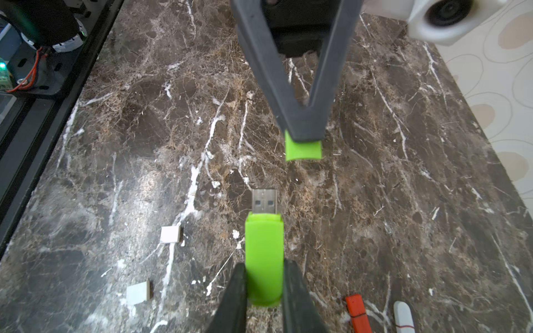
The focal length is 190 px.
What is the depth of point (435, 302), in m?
0.229
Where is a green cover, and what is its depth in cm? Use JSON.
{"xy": [263, 226], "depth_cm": 8.8}
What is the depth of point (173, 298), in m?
0.187
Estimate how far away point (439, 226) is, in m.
0.272
